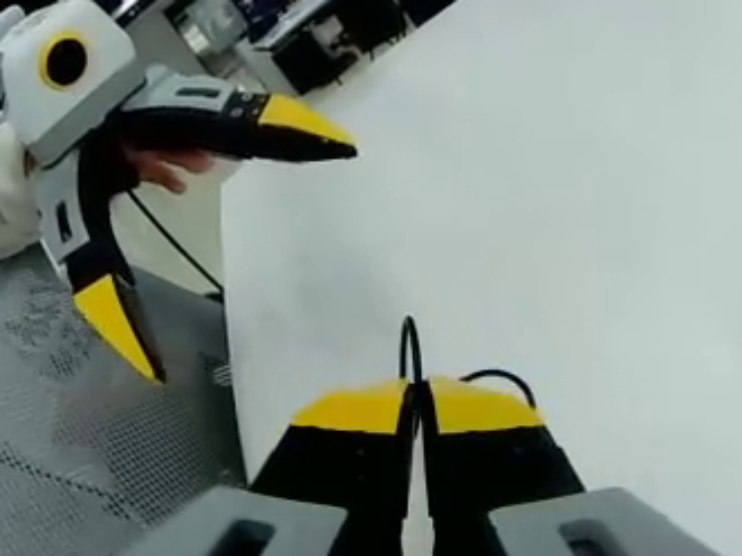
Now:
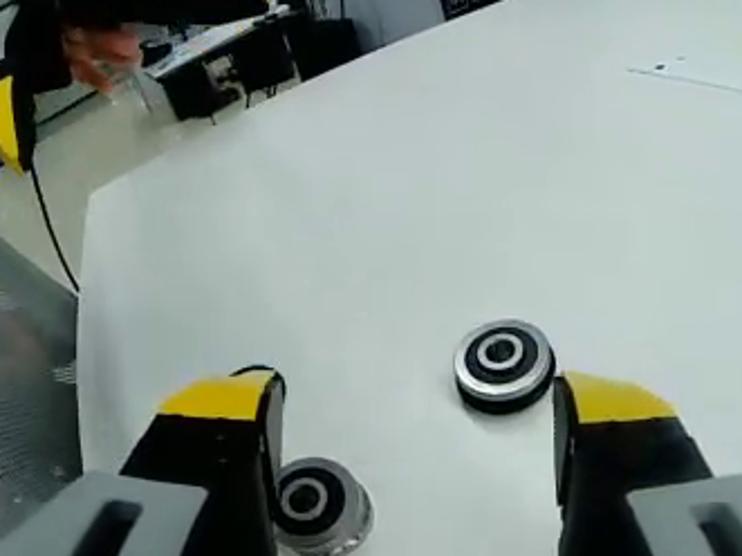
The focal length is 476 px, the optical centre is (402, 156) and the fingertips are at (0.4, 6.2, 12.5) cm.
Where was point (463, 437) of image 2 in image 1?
out of view
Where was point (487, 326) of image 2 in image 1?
out of view
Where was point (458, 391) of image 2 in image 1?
out of view
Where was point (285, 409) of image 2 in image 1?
[544, 417]
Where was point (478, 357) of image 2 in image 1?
out of view
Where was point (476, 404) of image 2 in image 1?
out of view
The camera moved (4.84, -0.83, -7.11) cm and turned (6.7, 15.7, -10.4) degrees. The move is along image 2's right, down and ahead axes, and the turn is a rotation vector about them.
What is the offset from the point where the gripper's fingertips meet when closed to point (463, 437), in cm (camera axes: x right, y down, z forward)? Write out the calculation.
In image 1: out of view, so can't triangulate
Depth ≈ 17.2 cm
Right of the camera ≈ 2.6 cm
Down from the camera ≈ 11.7 cm
Offset = (right, down, depth) − fingertips = (2.6, 11.7, 17.2) − (0.4, 6.2, 12.5) = (2.2, 5.5, 4.7) cm
Would the fingertips close on that exact spot? no
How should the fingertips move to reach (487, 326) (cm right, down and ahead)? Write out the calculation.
In image 1: out of view, so can't triangulate
Depth ≈ 20.4 cm
Right of the camera ≈ 3.9 cm
Down from the camera ≈ 7.7 cm
Offset = (right, down, depth) − fingertips = (3.9, 7.7, 20.4) − (0.4, 6.2, 12.5) = (3.5, 1.5, 7.9) cm
Would the fingertips close on that exact spot? no
